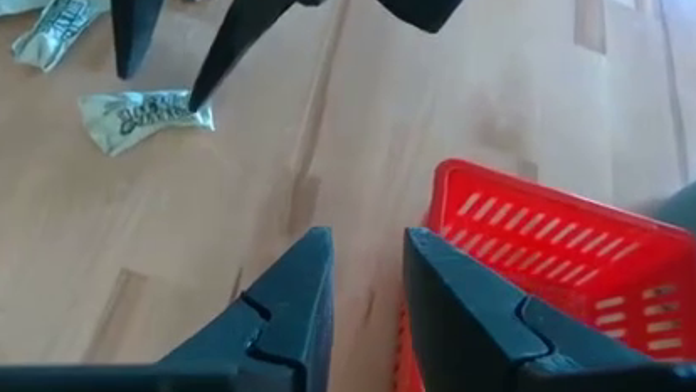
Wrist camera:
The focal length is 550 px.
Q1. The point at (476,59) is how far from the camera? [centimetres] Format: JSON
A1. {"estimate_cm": 30.6}

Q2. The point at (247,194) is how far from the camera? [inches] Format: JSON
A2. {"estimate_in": 9.3}

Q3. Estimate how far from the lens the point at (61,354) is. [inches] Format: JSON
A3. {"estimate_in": 7.6}

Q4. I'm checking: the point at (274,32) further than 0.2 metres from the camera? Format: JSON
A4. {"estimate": true}

